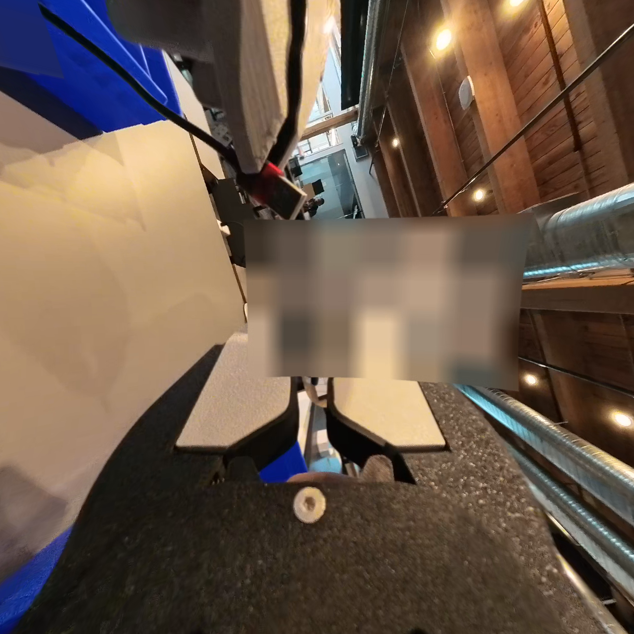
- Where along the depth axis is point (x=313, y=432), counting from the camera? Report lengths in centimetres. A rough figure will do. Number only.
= 58
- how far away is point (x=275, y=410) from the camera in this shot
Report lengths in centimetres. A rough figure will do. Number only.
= 7
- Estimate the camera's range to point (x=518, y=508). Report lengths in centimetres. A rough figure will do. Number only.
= 5
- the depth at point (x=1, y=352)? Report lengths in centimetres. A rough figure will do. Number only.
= 18
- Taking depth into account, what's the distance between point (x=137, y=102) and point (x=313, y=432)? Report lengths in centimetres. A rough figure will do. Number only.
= 60
